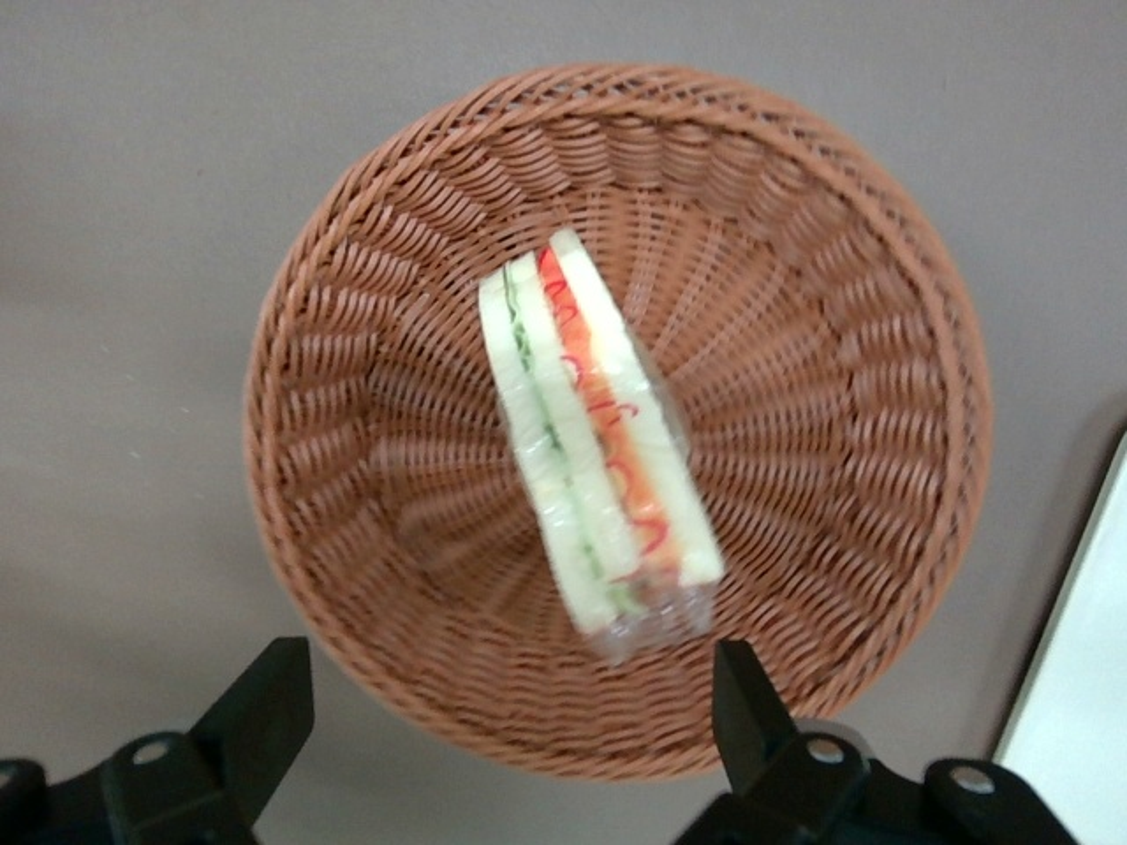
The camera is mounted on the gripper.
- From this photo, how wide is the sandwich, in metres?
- 0.054 metres.
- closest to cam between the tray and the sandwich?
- The sandwich.
